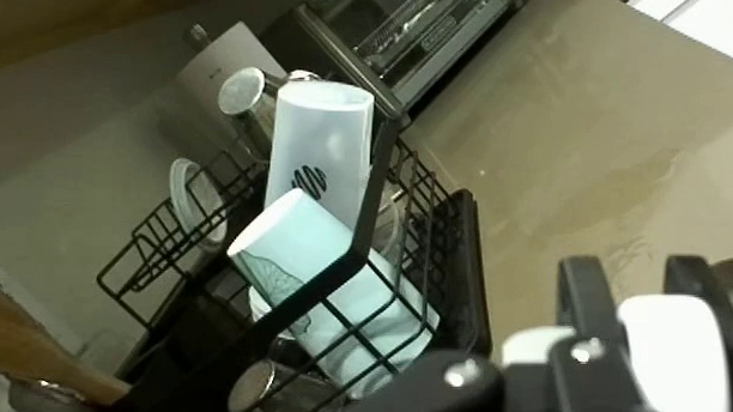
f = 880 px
Is the spot at column 365, row 29 more remote from the camera than the spot at column 555, row 44? Format: JSON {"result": true}
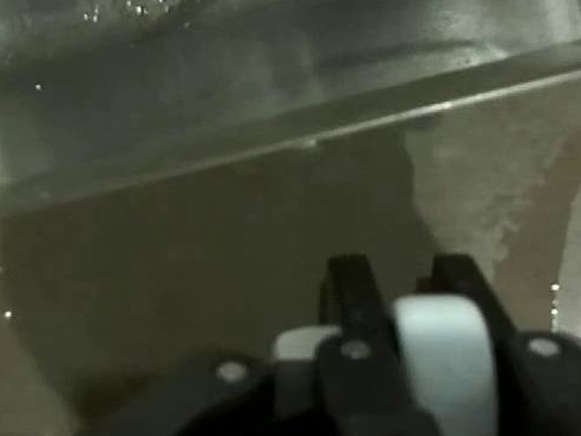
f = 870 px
Is the spot at column 380, row 375 more remote from the camera than the spot at column 70, row 257? Format: JSON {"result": false}
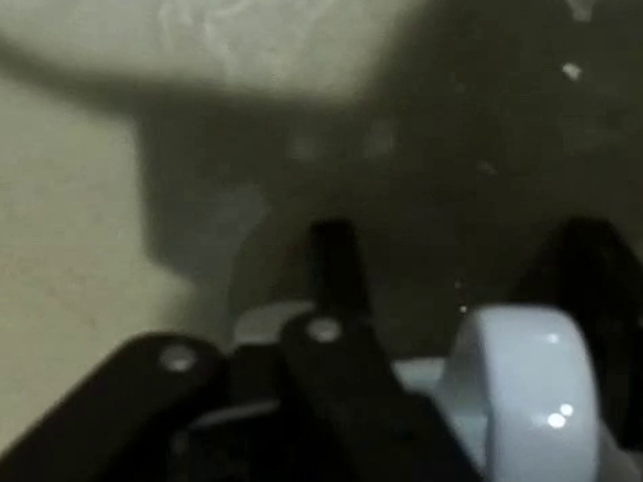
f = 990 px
Is the spot at column 35, row 379 more remote from the camera than the spot at column 104, row 423? Format: JSON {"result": true}
